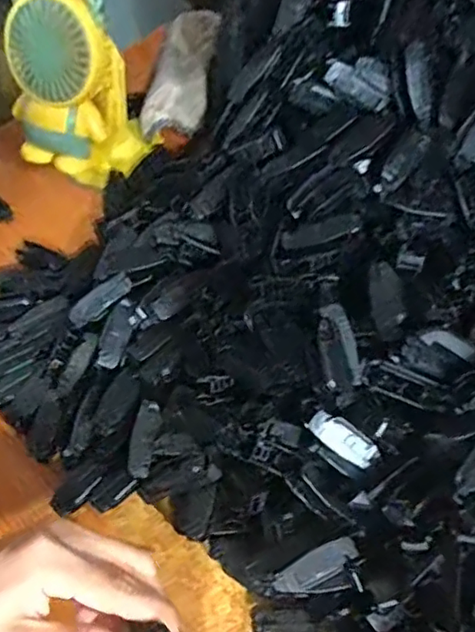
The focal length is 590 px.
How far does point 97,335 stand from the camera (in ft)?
1.300

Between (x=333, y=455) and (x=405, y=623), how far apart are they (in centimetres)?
9.7

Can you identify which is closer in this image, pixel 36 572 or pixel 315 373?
pixel 36 572

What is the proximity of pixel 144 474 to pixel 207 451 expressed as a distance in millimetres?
45

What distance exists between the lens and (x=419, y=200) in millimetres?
415

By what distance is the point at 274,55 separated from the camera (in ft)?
1.464

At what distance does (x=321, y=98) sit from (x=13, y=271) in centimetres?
25.3

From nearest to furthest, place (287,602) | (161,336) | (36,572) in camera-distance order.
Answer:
(36,572), (287,602), (161,336)

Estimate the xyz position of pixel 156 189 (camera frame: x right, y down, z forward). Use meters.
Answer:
(-0.063, -0.093, 0.461)

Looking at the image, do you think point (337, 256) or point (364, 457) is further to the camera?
point (337, 256)

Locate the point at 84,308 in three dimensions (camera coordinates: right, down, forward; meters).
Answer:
(-0.106, -0.004, 0.404)

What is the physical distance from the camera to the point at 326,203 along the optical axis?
40.0 centimetres

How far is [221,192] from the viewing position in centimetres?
42.5

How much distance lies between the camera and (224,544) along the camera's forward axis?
1.137ft

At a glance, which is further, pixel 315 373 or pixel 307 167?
pixel 307 167

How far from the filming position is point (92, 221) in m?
0.487

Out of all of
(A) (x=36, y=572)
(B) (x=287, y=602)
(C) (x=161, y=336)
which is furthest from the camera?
(C) (x=161, y=336)

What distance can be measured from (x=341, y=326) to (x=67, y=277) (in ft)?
0.690

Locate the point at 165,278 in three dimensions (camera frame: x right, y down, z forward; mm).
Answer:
(-49, -23, 398)

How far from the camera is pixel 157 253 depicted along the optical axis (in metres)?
0.409

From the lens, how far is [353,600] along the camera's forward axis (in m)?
0.319

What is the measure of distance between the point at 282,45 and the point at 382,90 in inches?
3.06

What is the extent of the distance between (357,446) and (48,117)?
300 mm
